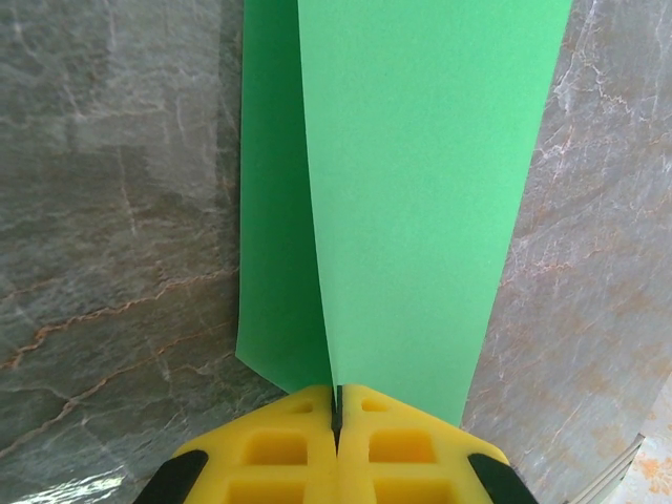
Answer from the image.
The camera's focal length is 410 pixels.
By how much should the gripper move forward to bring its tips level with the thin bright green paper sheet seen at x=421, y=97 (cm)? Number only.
4
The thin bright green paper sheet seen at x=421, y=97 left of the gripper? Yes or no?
no
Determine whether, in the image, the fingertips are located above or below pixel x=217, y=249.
below
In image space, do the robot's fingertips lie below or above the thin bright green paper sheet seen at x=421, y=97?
below
